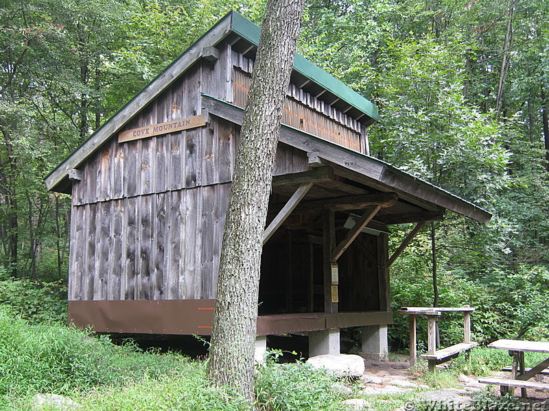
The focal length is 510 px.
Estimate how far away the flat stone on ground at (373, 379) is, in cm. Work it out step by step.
Endpoints: (360, 379), (383, 380)
Real size ≈ 37.8 cm
Apparent size = sqrt((383 - 360)^2 + (380 - 379)^2) = 23 px
Depth = focal length * real size / apparent size = 510 * 37.8 / 23 = 838.2 cm
